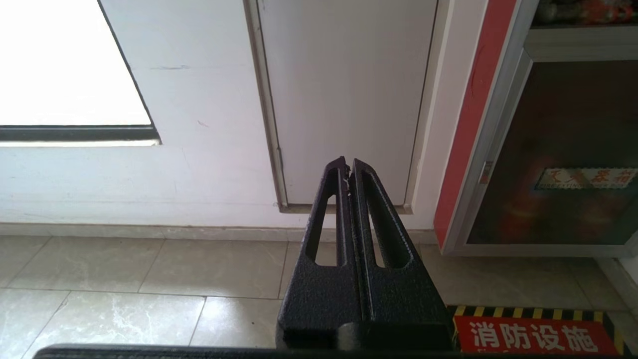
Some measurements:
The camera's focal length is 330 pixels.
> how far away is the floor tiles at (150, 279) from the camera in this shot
1.412 m.
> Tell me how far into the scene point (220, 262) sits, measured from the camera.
1.457 m.
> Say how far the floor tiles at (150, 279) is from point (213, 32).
1.075 m.
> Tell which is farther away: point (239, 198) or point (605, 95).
Point (239, 198).
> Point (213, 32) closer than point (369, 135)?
Yes.
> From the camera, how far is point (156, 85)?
1.066 m.
